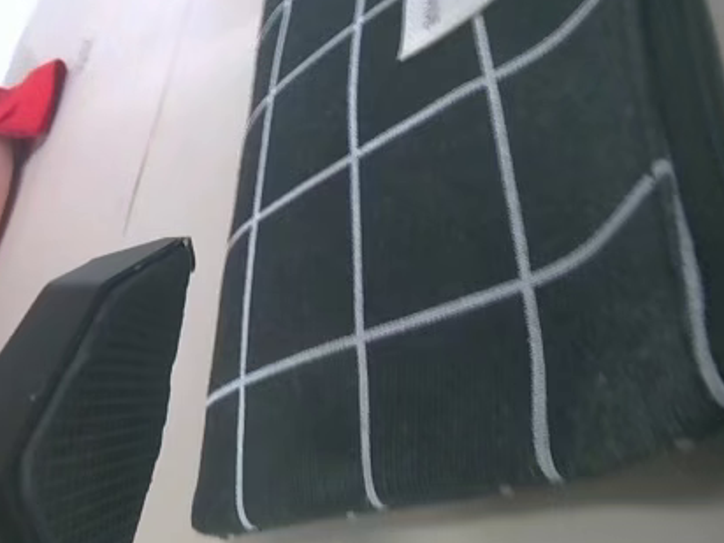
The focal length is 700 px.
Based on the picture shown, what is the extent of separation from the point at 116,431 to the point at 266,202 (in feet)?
0.308

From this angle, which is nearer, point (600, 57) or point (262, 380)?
point (600, 57)

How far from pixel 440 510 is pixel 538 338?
0.121ft

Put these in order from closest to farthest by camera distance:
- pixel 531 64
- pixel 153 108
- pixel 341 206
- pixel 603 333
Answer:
pixel 603 333 < pixel 531 64 < pixel 341 206 < pixel 153 108

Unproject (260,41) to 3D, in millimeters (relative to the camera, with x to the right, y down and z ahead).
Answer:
(-30, -69, 204)

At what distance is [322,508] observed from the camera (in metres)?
0.118

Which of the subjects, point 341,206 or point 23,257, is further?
point 23,257

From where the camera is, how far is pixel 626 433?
0.250ft

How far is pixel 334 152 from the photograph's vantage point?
147 mm

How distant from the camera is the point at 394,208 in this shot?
4.93 inches

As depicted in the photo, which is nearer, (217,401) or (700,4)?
(700,4)

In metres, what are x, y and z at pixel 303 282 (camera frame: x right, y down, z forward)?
(-0.011, 0.002, 0.140)

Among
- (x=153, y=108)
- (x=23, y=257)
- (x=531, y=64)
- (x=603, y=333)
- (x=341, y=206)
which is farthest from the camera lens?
(x=23, y=257)

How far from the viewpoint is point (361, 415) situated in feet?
0.380

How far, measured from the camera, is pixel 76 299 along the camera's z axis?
0.075 metres

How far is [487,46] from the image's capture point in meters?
0.119

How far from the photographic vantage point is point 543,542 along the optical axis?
9.8cm

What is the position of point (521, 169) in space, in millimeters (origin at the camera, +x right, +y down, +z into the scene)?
(24, -15, 103)

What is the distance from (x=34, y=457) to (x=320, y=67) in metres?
0.124

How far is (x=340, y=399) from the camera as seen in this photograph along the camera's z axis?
0.121m

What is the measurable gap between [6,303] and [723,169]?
1.135ft

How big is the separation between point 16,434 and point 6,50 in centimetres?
72.8
